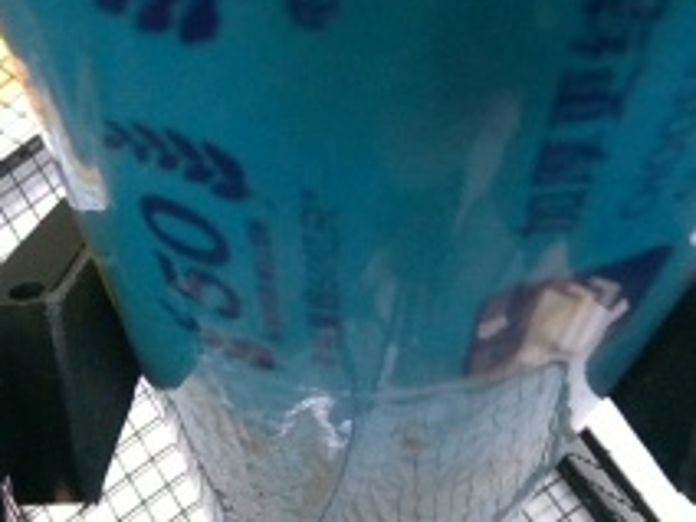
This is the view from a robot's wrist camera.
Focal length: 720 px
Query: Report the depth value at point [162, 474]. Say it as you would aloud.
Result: Thirty centimetres.
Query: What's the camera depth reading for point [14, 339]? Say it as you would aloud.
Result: Seven centimetres.
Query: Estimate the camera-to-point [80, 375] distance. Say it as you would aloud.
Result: Eight centimetres.
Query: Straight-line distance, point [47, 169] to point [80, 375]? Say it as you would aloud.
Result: Twenty-eight centimetres.
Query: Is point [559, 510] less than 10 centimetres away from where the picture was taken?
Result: No.
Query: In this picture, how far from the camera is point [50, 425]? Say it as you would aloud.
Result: Eight centimetres.
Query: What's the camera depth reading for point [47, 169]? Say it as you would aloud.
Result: Thirty-three centimetres.
